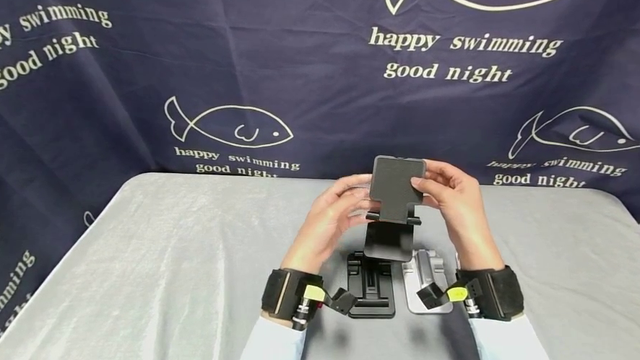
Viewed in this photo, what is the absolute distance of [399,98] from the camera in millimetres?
523

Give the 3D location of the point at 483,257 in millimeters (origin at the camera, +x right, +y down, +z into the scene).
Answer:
(176, 92, 351)

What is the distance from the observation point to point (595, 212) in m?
0.620

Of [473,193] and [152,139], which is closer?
[473,193]

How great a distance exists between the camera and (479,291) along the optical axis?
35.3 centimetres

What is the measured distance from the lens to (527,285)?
517mm

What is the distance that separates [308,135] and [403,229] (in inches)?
9.86

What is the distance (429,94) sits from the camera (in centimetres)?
51.0

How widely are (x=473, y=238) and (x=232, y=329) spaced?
1.168 ft

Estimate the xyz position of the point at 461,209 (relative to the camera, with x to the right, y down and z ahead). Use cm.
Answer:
(16.1, 3.7, 37.3)

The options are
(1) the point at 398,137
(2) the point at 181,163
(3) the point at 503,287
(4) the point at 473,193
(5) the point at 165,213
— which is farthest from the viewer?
(2) the point at 181,163

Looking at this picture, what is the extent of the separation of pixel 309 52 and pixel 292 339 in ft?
1.351

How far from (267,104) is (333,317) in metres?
0.385

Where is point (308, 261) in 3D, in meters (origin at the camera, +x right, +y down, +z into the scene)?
(-0.014, 0.110, 0.410)

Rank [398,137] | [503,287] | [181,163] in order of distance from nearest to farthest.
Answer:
[503,287], [398,137], [181,163]

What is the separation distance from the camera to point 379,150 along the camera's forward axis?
2.023 ft

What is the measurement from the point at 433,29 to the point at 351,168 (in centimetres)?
30.9

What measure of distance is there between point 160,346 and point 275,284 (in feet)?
0.702

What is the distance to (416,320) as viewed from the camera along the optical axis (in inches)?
18.91

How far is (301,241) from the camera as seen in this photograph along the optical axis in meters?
0.407

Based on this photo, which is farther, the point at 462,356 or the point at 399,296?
the point at 399,296

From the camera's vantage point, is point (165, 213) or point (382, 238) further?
point (165, 213)

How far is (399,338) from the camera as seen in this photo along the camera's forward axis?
463 mm
